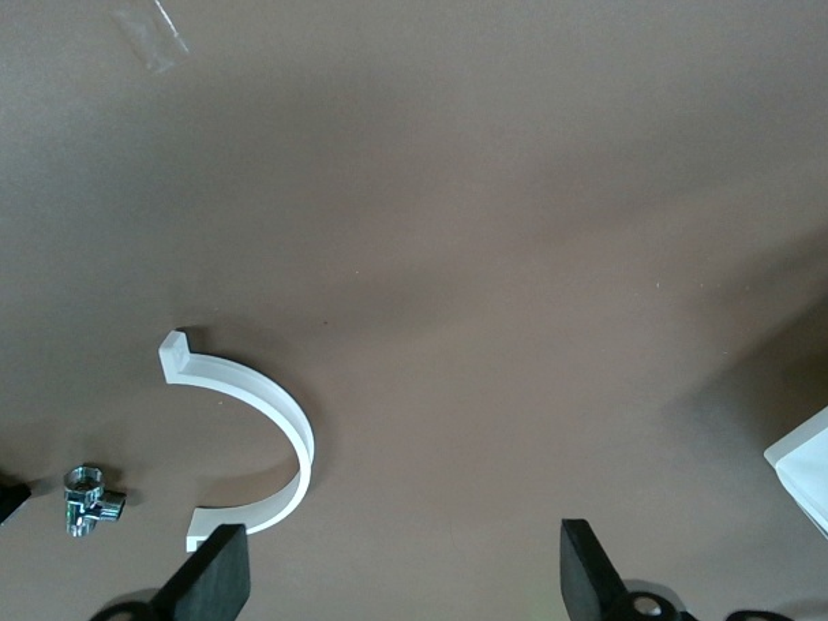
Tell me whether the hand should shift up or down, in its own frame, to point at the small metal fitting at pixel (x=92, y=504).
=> down
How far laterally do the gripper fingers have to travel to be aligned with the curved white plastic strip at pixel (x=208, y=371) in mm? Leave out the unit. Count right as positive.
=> -138
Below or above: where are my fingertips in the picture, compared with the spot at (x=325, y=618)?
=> Above
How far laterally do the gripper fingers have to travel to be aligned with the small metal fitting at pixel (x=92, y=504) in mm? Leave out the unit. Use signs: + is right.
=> -248
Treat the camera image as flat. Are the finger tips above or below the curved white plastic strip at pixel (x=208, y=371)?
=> Below
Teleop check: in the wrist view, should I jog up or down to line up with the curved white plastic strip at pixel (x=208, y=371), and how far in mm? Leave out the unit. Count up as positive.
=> 23
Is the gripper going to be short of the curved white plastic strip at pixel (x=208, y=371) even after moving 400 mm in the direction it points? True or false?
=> False
